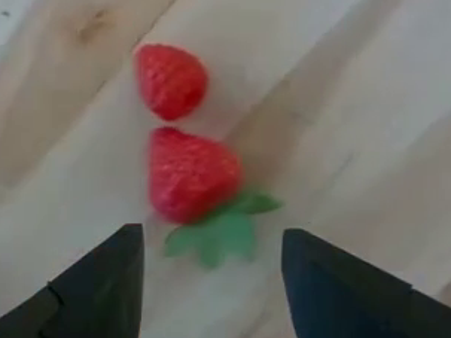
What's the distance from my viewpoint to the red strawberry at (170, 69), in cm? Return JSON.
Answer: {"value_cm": 15.7}
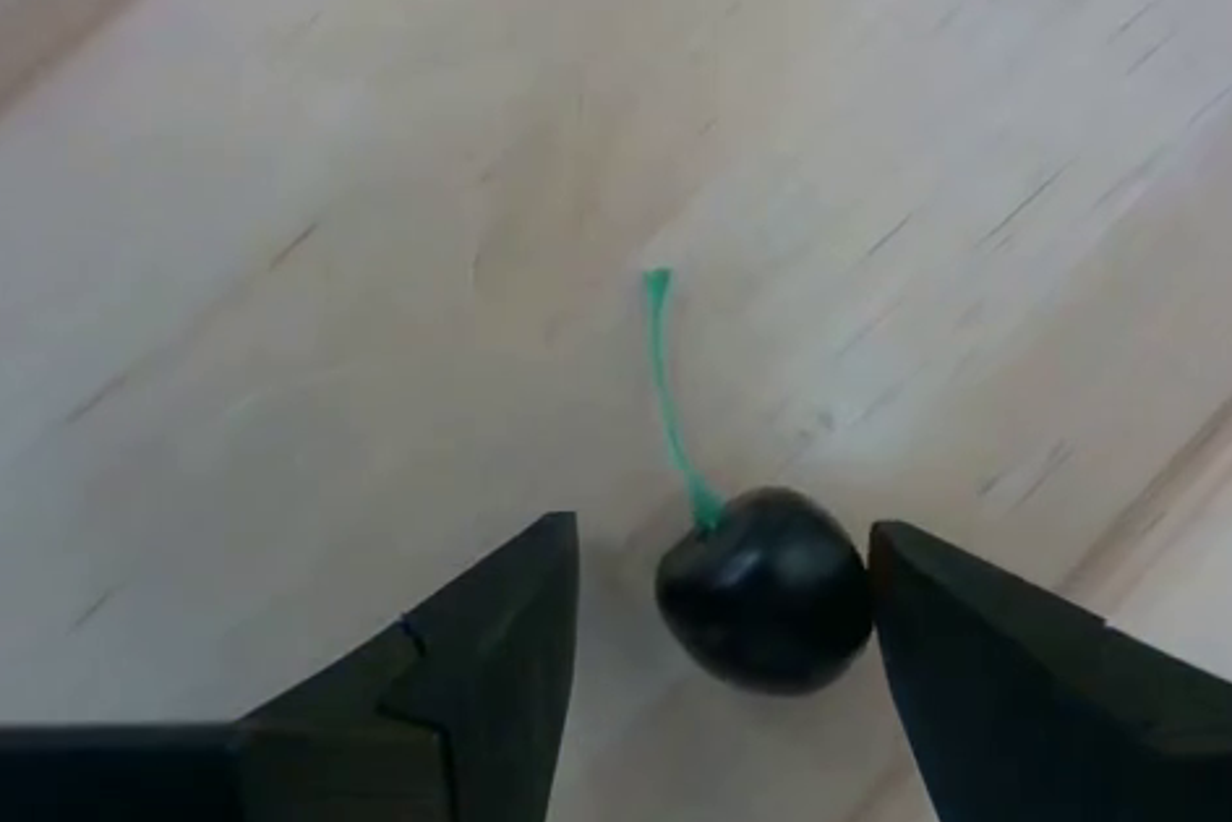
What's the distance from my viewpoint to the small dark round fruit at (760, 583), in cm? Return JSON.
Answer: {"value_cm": 9.9}
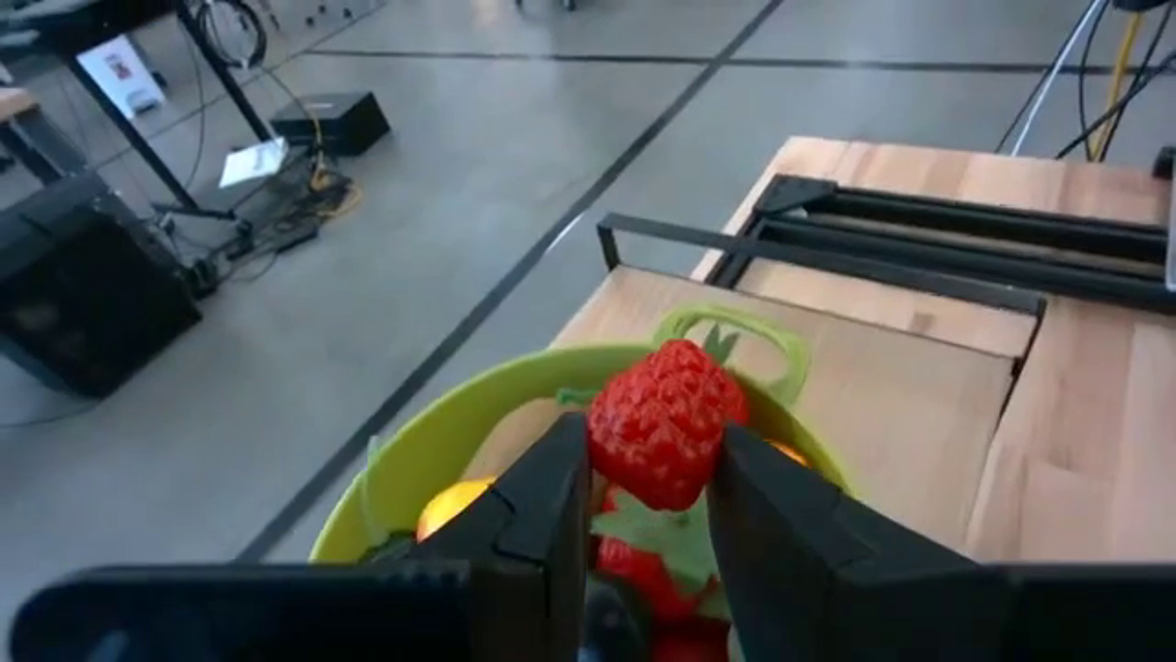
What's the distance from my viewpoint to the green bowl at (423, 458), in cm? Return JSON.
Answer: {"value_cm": 19.2}
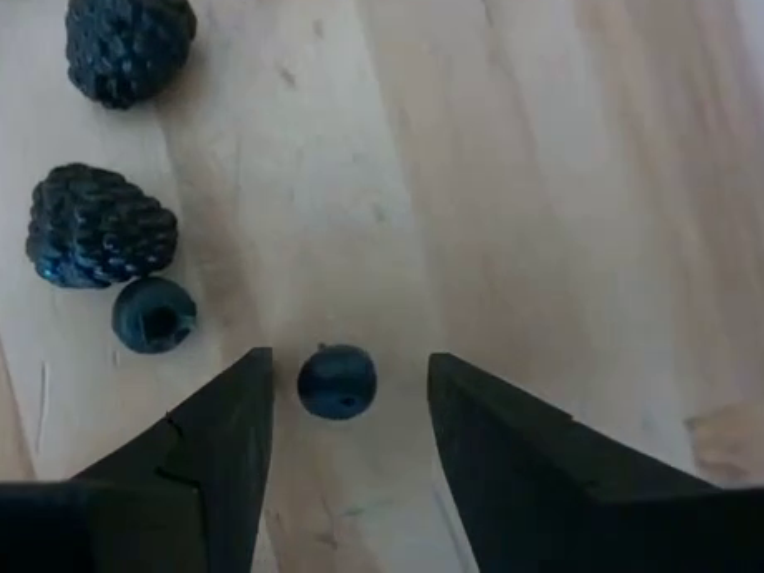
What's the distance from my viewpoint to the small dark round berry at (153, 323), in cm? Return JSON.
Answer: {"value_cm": 10.2}
